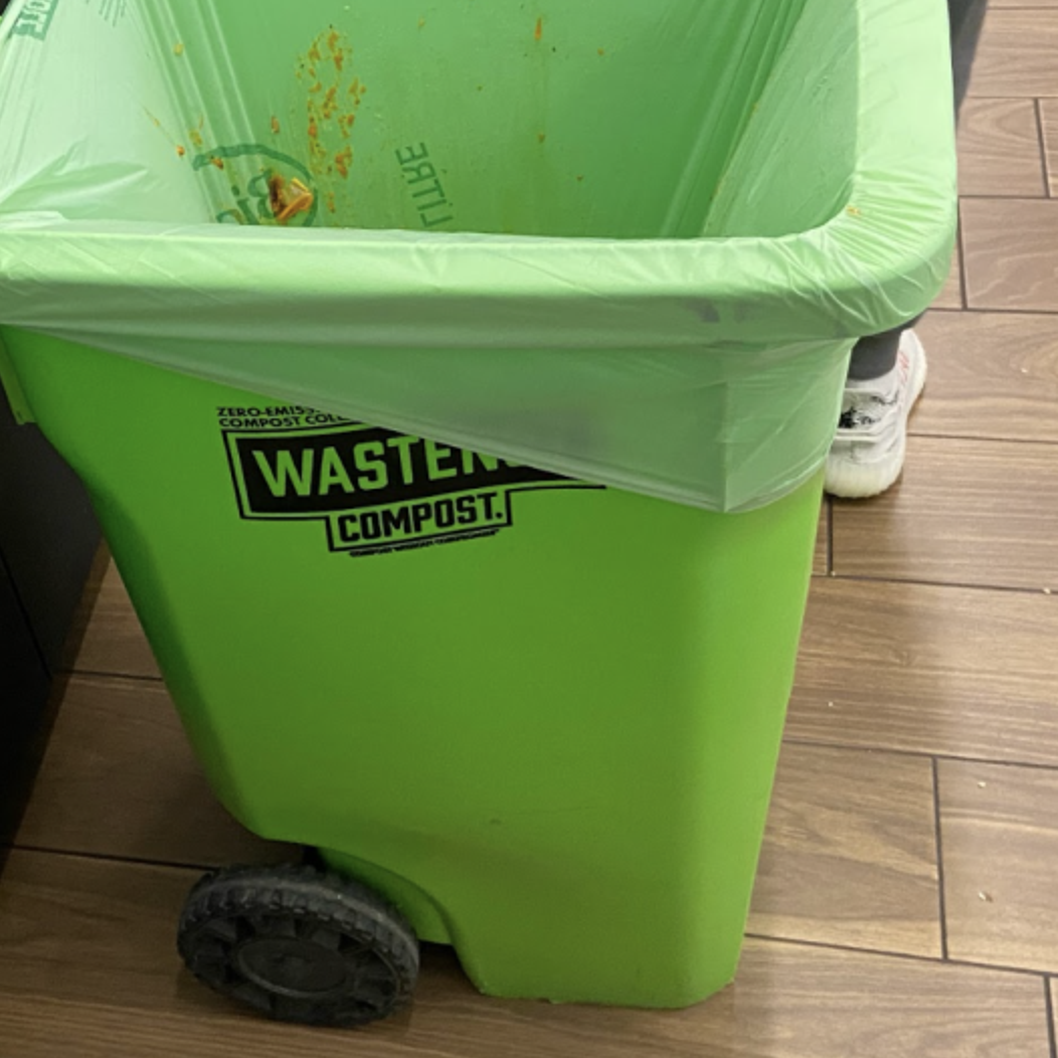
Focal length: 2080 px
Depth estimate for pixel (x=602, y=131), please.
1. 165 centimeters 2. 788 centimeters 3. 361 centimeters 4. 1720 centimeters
1. 165 centimeters
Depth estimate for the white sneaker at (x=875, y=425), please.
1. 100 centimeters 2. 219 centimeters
2. 219 centimeters
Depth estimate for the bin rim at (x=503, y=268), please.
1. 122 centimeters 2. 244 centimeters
1. 122 centimeters
